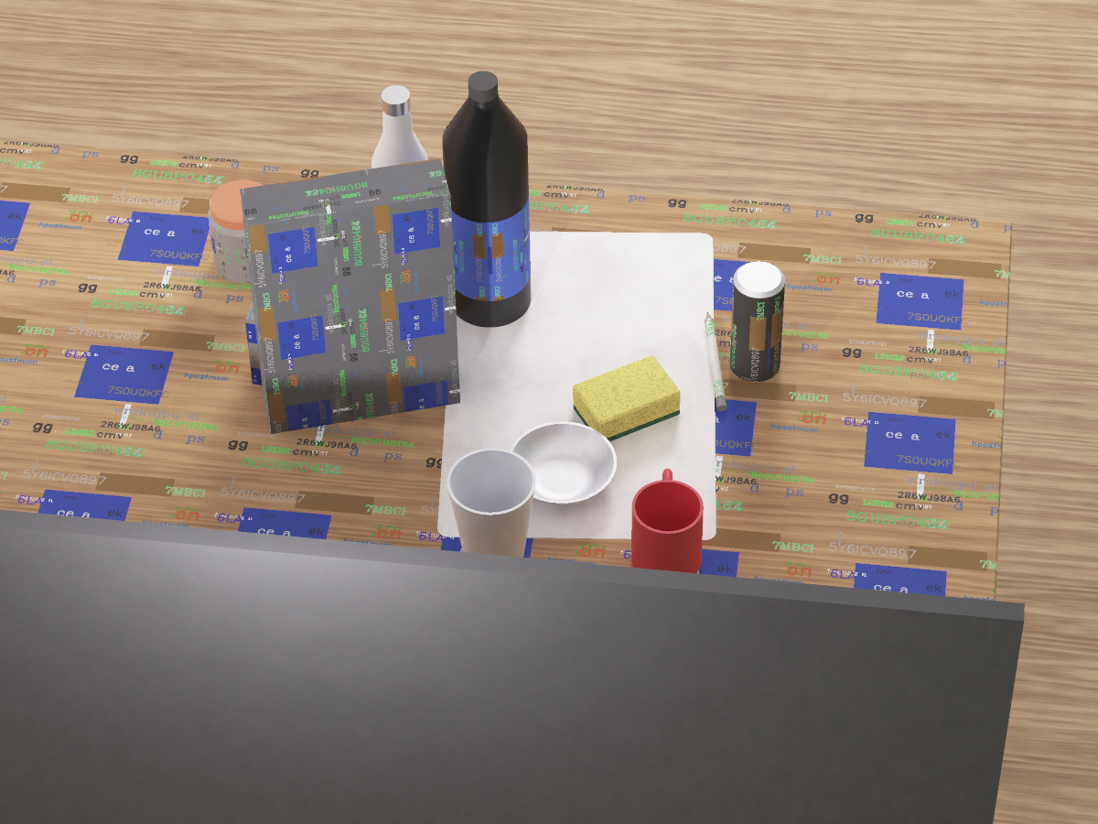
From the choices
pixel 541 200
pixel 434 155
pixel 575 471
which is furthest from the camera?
pixel 434 155

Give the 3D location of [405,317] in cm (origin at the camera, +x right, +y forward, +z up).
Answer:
(-14.5, 323.3, 9.6)

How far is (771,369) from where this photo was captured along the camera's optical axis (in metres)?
3.346

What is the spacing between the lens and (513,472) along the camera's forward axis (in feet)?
10.385

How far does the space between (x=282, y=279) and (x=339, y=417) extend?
0.710 feet

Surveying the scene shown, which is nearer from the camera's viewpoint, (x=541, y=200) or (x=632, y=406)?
(x=632, y=406)

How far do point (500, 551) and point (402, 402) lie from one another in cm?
24.9

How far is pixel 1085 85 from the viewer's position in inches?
183.48

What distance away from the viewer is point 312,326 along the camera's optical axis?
3.214 meters

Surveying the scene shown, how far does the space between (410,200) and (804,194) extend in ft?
4.863

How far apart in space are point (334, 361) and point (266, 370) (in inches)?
2.74

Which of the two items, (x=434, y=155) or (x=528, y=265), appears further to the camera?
(x=434, y=155)

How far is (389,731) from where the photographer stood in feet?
10.016

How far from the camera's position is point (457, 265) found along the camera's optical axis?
336.8 cm

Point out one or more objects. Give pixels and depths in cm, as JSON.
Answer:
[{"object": "mug", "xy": [667, 526], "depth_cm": 320.8}, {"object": "pen", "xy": [715, 363], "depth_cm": 336.3}]

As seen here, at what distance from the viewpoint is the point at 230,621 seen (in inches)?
116.49

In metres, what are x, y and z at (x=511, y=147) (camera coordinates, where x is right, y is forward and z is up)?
(-0.038, 3.251, 0.269)

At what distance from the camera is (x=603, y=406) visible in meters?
3.290
